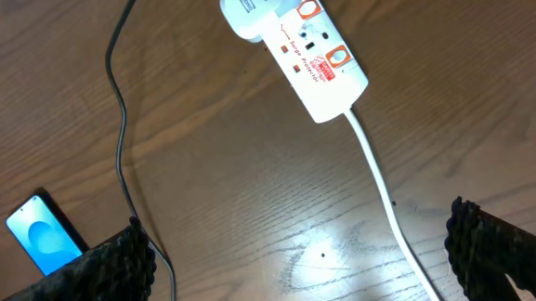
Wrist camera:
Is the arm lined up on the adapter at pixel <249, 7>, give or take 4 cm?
nope
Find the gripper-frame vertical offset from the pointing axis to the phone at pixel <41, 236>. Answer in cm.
21.2 cm down
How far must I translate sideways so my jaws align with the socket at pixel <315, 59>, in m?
0.024 m right
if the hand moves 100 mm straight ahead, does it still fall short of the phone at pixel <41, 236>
yep
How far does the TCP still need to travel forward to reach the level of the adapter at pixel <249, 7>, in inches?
approx. 8.2 in
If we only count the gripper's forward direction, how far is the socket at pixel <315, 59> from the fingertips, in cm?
approx. 22.0 cm
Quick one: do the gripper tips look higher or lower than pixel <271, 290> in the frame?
higher
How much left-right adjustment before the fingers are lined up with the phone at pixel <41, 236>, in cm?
32.2 cm left
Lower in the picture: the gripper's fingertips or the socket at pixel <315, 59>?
the gripper's fingertips
